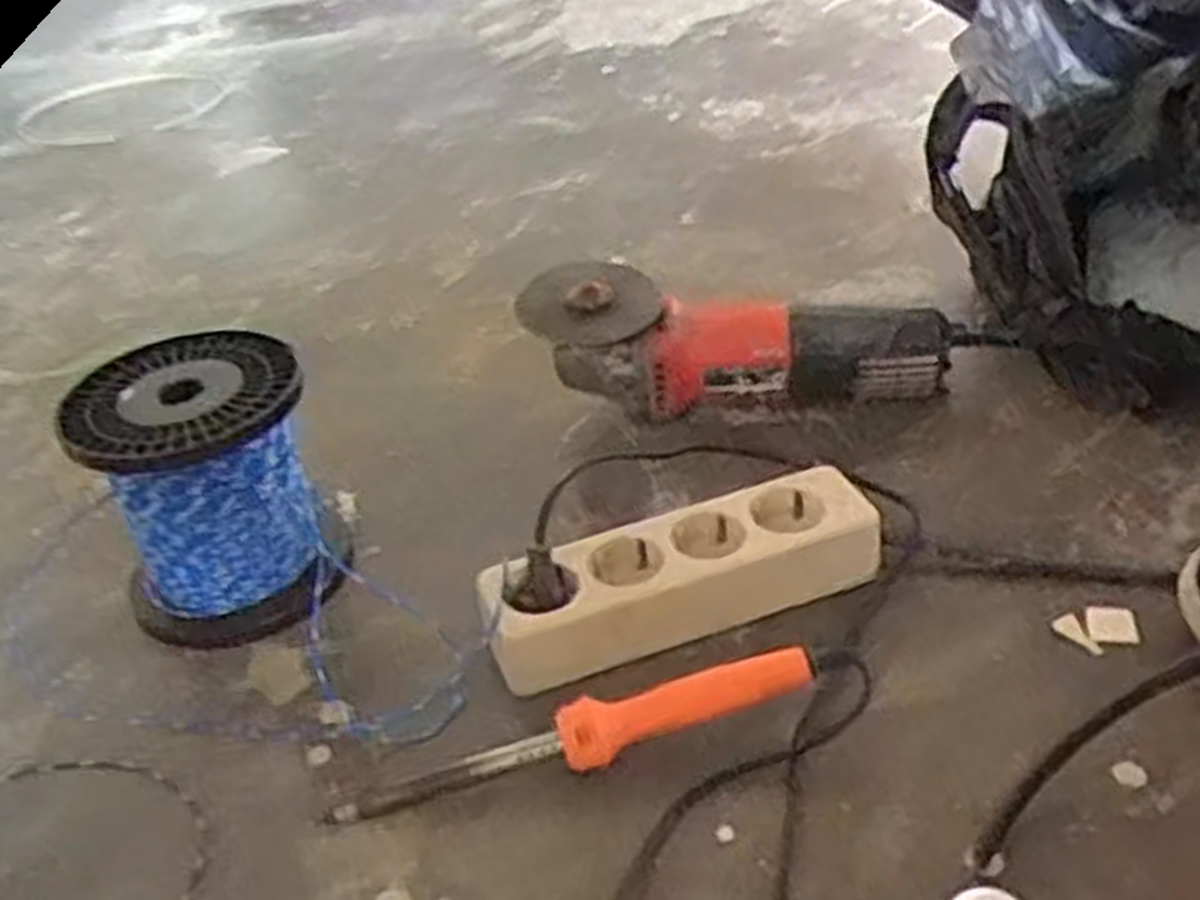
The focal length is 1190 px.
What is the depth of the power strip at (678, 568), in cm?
60.0
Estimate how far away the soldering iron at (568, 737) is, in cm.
52.4
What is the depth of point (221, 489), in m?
0.578
